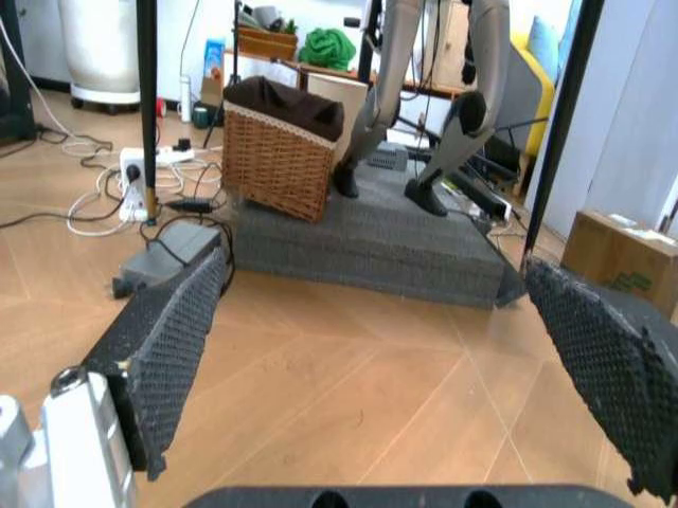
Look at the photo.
**I'm curious how long the wicker basket near <277, 163> is. Reply in plain English.**
Roughly 0.290 m.

**I'd like the distance from the camera to the wicker basket near <277, 163>. Reply in plain English.**
The wicker basket near <277, 163> sits about 0.928 m away.

